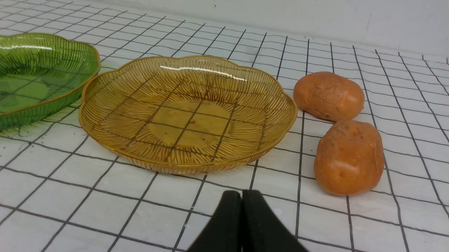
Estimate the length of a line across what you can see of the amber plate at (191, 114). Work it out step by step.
True size ≈ 23.7 cm
Opposite edges: (79, 117), (297, 112)
Size in pixels = √((297 − 79)² + (117 − 112)²) = 218 px
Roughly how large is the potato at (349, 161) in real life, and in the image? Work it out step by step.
True size ≈ 7.5 cm
Opposite edges: (349, 120), (349, 195)
Size in pixels = 195 − 120 = 75 px
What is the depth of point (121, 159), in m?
0.337
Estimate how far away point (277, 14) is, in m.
0.705
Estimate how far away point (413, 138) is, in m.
0.414
